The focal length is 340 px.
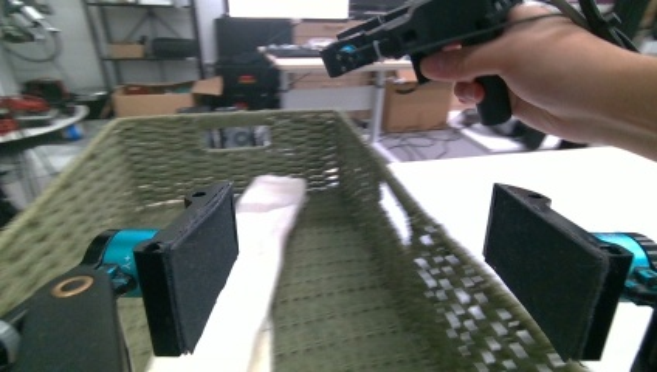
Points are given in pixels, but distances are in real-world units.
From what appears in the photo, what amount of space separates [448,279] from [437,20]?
0.532 feet

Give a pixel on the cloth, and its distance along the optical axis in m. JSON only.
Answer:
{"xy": [259, 233], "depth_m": 0.360}

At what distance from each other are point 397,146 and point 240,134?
1119 mm

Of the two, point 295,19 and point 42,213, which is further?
point 295,19

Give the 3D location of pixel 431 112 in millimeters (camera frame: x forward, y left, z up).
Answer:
(2597, -793, 571)

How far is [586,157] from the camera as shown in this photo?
0.63 m

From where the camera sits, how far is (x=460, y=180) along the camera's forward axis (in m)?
0.53

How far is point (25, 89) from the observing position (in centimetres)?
242.5

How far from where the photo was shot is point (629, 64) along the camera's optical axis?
179 mm

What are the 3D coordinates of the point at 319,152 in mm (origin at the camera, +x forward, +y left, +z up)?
(442, 12, 44)

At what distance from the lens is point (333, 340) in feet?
0.88

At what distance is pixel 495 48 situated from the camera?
21.3 centimetres

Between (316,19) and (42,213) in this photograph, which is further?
(316,19)

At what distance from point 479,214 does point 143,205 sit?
426mm

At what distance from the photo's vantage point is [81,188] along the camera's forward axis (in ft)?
0.89

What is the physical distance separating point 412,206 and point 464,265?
0.208ft

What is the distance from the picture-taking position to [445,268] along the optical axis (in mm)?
207

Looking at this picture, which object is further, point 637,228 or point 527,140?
point 527,140
